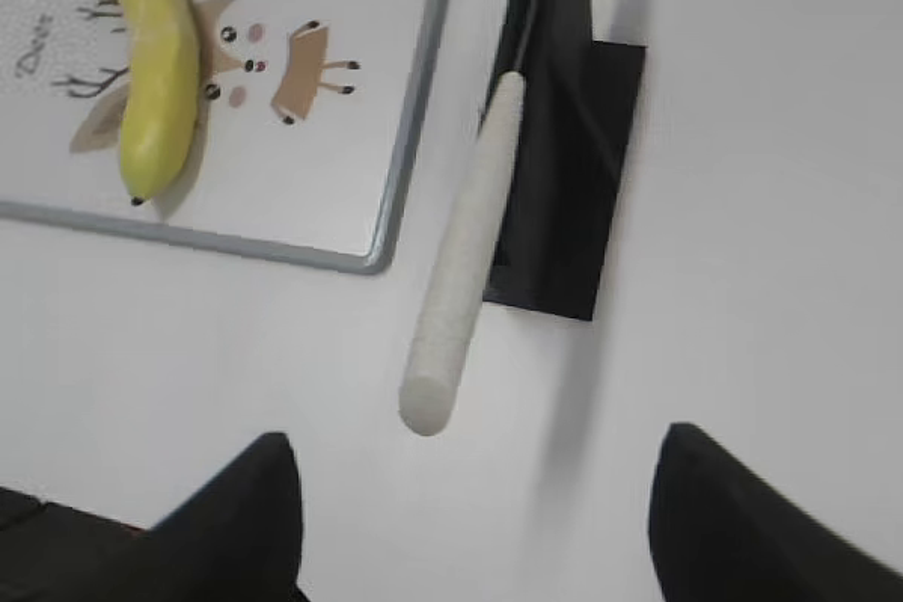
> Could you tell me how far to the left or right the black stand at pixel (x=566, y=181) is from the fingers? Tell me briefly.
Best guess: 5.1 cm to the right.
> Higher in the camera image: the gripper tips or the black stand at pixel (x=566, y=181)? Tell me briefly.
The black stand at pixel (x=566, y=181) is higher in the camera image.
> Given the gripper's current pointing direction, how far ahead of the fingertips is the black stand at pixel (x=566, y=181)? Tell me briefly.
Around 28.2 cm to go.
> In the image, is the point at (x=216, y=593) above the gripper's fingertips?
No.
